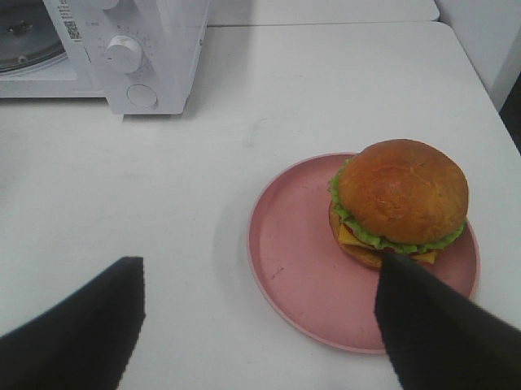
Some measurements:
- Are my fingertips within 200 mm of the pink plate located at (301, 252)?
(A) Yes (B) No
- (B)
- Distance the end effector must still advance to draw even with the burger located at (400, 199)?
(A) 101 mm (B) 28 mm (C) 53 mm (D) 192 mm
- (D)
- Lateral shift needed to align the end effector with the burger located at (400, 199)?
(A) left 115 mm (B) right 115 mm
- (B)
